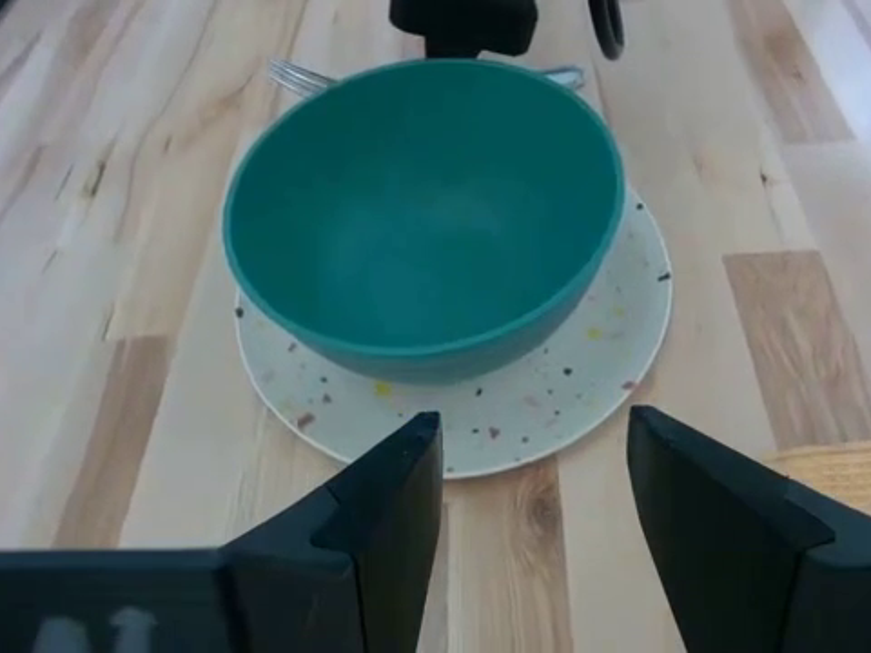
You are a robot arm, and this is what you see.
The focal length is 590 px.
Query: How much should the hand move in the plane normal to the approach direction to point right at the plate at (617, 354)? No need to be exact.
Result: 0.05 m right, then 0.04 m down
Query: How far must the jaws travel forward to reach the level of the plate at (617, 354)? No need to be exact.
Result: 0.14 m
